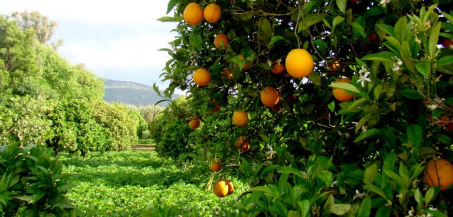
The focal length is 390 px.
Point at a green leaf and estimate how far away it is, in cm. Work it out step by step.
Position in the image: (381, 56)
Edge pixels: (361, 58), (394, 55)
Span in the image = √((394 - 361)² + (58 - 55)²) = 33 px
Physical span ≈ 7.9 cm
Depth = focal length × physical span / span in the image = 390 × 7.9 / 33 = 93.4 cm
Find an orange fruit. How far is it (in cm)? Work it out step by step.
Position in the image: (299, 63)
Edge pixels: (293, 49), (305, 76)
Span in the image = √((305 - 293)² + (76 - 49)²) = 30 px
Physical span ≈ 7.9 cm
Depth = focal length × physical span / span in the image = 390 × 7.9 / 30 = 102.7 cm
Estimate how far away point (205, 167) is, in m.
1.259
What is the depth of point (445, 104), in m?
0.921
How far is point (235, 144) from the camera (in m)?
1.241
